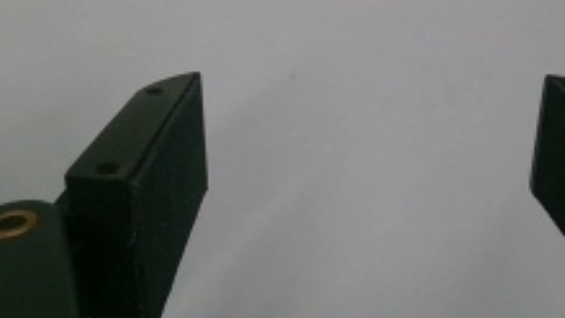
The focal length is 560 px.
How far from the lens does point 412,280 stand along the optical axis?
0.570 feet

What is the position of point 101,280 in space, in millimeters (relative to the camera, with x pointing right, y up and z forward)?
(-24, -16, 77)

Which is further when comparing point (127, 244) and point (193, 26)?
point (193, 26)

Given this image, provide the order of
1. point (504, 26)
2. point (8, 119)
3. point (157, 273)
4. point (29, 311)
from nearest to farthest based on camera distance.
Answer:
point (29, 311), point (157, 273), point (8, 119), point (504, 26)

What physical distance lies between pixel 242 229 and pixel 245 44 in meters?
0.067

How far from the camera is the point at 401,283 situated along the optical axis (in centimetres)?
17.3

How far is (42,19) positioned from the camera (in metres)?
0.187

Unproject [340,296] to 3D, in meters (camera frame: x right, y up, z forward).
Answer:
(0.017, -0.040, 0.168)

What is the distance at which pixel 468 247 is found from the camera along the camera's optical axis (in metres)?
0.182

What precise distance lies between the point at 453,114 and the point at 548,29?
0.070m

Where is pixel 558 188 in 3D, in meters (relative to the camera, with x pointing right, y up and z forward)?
(0.049, -0.005, 0.096)

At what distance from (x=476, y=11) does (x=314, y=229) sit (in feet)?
0.394

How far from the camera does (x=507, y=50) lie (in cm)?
21.9

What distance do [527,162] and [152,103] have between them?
0.154m

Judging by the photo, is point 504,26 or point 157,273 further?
point 504,26

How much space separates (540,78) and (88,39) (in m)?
0.171

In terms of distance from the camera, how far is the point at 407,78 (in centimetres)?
20.4

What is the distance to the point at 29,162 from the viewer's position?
0.167 meters

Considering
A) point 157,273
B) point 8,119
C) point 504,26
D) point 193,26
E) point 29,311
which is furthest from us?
point 504,26

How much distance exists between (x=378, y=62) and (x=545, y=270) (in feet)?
0.300

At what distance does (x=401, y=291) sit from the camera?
0.172 m

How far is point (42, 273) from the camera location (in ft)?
0.212

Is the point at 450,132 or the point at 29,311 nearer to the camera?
the point at 29,311
